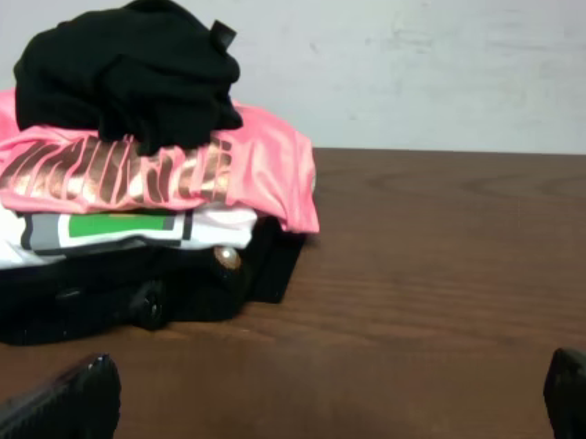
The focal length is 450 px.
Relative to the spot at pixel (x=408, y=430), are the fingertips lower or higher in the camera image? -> The fingertips are higher in the camera image.
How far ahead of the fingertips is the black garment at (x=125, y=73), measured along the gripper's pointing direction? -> I'd say 232 mm.
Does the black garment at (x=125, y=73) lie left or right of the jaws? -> I'd say left.
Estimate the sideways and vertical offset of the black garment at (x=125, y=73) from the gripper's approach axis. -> The gripper should go 130 mm to the left and 26 mm up.
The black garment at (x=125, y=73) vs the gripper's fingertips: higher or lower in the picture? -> The black garment at (x=125, y=73) is higher in the picture.
